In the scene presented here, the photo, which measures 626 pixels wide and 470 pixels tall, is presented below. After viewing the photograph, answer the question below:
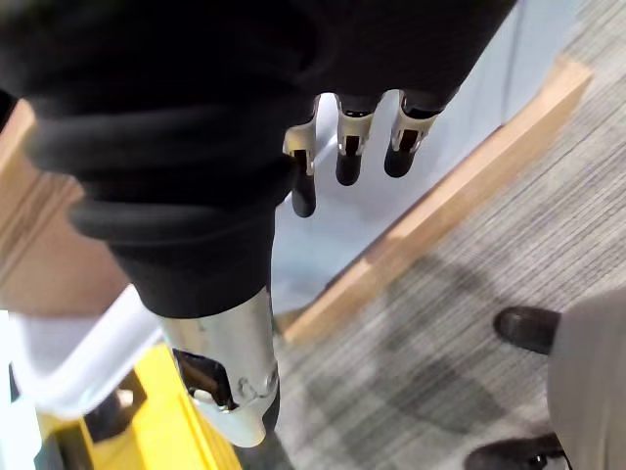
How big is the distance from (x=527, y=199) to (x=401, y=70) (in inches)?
22.66

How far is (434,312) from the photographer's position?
544mm

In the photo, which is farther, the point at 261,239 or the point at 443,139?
the point at 443,139

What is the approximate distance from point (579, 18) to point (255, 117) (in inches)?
31.20

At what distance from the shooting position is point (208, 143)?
5.0 centimetres

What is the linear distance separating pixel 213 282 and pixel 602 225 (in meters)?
0.629

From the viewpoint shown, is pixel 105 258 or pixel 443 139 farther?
pixel 443 139

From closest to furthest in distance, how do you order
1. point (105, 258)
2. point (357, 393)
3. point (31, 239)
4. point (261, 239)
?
point (261, 239) < point (31, 239) < point (105, 258) < point (357, 393)

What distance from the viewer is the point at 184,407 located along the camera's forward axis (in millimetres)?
523

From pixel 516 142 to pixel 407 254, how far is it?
216mm

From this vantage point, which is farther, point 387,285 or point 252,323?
point 387,285

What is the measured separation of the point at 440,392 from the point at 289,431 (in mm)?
326

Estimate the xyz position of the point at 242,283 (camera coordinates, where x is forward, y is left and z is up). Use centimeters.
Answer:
(6.8, 1.5, -0.9)

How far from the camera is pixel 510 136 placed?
37.9cm

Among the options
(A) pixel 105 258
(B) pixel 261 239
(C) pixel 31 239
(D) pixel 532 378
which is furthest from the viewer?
(D) pixel 532 378

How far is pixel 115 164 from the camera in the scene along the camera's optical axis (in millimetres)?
50

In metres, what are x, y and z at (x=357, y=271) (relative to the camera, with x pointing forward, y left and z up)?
(0.438, -0.076, -0.039)

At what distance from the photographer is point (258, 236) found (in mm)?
66

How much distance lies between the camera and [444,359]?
0.525m

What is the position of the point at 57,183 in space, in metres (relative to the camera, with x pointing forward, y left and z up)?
(0.150, 0.128, 0.032)

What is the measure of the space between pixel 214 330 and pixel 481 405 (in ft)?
1.906

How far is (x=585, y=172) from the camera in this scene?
0.480 meters

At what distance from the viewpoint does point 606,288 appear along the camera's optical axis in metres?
0.447
